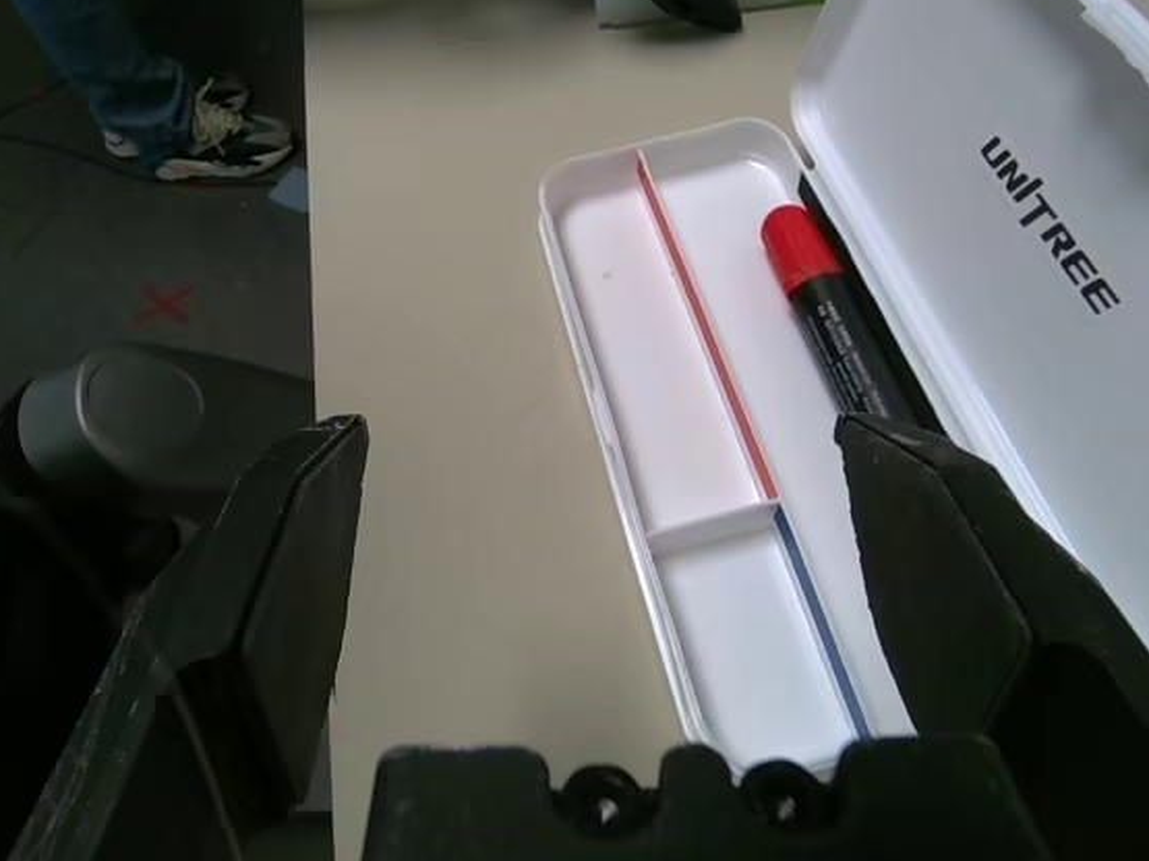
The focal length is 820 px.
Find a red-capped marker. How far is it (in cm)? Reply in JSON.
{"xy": [858, 375], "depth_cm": 22.1}
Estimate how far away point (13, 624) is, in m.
0.322
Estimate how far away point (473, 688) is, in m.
0.206
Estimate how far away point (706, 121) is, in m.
0.295
